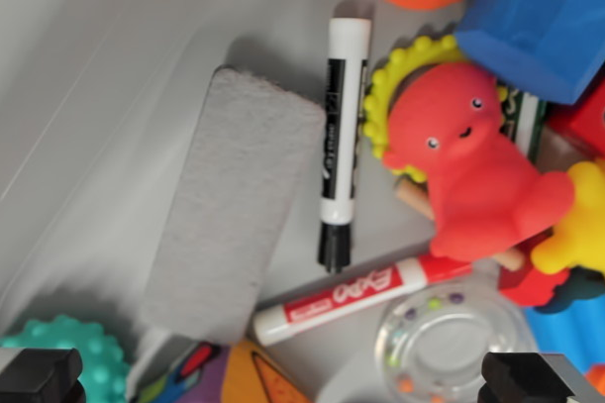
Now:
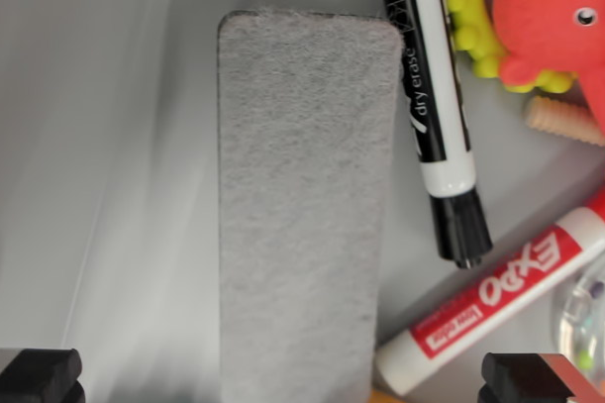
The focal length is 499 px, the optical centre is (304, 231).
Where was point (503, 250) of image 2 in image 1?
[359, 270]
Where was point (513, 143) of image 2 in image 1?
[385, 202]
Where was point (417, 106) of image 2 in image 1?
[327, 161]
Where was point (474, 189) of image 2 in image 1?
[349, 224]
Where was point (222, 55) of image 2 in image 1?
[211, 90]
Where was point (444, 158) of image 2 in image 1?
[334, 198]
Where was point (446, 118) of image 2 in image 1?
[342, 173]
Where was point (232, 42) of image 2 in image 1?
[220, 84]
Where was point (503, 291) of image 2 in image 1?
[348, 295]
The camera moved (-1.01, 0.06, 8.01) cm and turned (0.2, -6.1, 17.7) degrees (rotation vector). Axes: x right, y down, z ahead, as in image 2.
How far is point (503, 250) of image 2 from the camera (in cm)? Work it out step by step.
In image 1: (359, 270)
Lens distortion: small
Corrected for the turn = (359, 270) rotated by (-0.2, 6.1, -17.7) degrees = (423, 245)
Disparity in x = 423 − 503 = -80 px
Pixels from centre = 423 − 304 = 119 px
Depth = (focal length × move right − pixels from centre × move ahead) ÷ disparity = (499 × (-1.01) − 119 × 8.01) ÷ (-80) = (-503.99 − 953.19) ÷ (-80) = -1457.18 ÷ (-80) = 18.2 cm
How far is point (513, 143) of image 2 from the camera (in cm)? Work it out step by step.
In image 1: (385, 202)
Lens distortion: small
Corrected for the turn = (385, 202) rotated by (-0.2, 6.1, -17.7) degrees = (427, 171)
Disparity in x = 427 − 513 = -86 px
Pixels from centre = 427 − 304 = 123 px
Depth = (focal length × move right − pixels from centre × move ahead) ÷ disparity = (499 × (-1.01) − 123 × 8.01) ÷ (-86) = (-503.99 − 985.23) ÷ (-86) = -1489.22 ÷ (-86) = 17.3 cm
